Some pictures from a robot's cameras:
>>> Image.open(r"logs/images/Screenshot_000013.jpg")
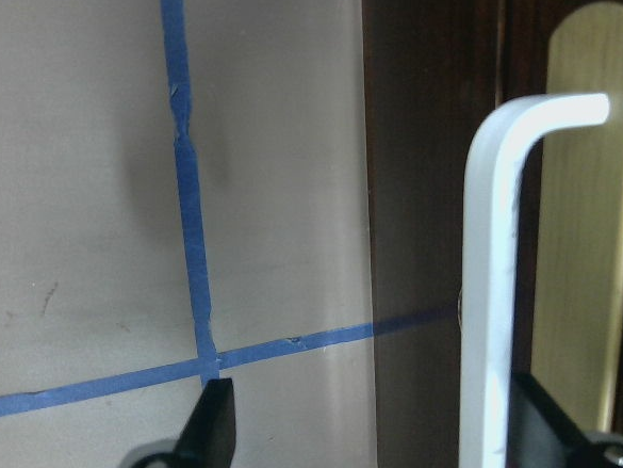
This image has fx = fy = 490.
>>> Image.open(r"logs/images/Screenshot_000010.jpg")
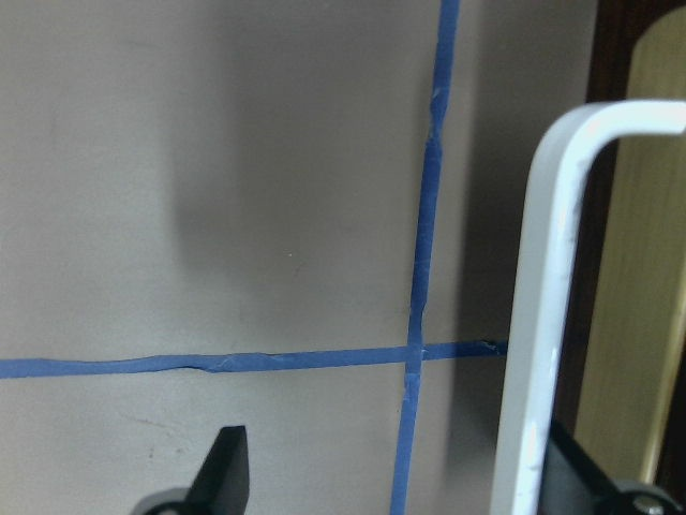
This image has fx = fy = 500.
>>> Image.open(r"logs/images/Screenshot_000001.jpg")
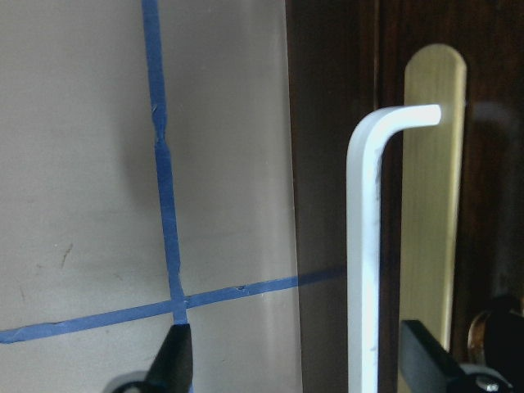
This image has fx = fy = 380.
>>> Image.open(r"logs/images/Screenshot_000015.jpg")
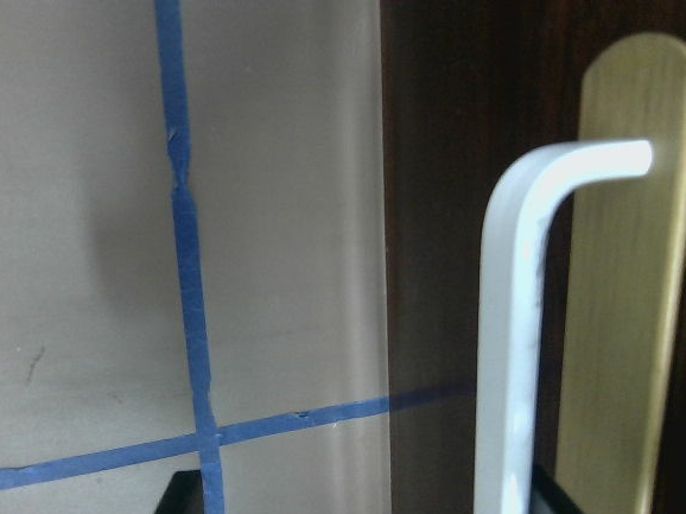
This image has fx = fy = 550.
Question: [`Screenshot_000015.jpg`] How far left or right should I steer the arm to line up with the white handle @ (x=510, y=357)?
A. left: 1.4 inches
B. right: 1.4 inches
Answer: B

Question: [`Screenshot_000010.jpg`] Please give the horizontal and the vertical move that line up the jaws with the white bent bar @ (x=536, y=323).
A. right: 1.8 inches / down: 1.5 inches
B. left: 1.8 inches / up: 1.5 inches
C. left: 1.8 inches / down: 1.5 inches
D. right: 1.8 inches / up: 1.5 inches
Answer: D

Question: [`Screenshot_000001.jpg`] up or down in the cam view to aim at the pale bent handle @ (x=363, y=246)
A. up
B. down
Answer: A

